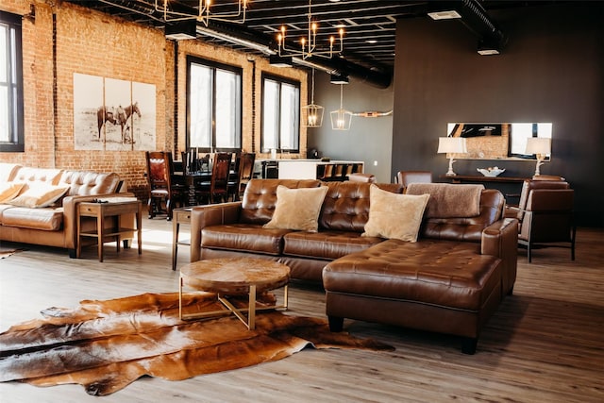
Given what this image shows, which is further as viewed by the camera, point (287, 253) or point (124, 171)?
point (124, 171)

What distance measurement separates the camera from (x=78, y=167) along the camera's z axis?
31.8 ft

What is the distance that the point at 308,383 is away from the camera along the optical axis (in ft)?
9.48

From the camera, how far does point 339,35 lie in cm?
1201

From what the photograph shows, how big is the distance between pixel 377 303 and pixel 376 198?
1.59 meters

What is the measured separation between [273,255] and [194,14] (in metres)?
5.09

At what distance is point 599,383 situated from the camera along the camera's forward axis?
2969mm

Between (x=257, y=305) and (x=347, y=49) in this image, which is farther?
(x=347, y=49)

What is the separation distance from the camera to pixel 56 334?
345cm

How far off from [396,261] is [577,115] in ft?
23.0

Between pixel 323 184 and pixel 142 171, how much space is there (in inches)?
256

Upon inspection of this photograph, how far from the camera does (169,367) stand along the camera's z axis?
302 cm

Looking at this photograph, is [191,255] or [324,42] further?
[324,42]

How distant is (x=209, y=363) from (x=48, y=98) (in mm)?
7432

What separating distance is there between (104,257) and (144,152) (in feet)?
14.6

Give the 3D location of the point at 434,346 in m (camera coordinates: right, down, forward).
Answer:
(0.82, 0.90, 3.50)

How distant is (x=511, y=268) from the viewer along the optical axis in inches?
179

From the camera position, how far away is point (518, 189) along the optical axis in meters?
9.73

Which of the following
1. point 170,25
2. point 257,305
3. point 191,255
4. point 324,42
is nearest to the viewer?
point 257,305

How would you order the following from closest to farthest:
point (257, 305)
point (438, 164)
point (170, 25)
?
point (257, 305)
point (170, 25)
point (438, 164)

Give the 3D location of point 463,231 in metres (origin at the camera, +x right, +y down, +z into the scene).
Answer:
(1.35, 0.25, 4.72)

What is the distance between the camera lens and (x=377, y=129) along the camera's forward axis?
1588 centimetres

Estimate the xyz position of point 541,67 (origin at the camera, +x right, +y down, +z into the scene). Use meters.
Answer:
(4.00, -2.24, 9.45)
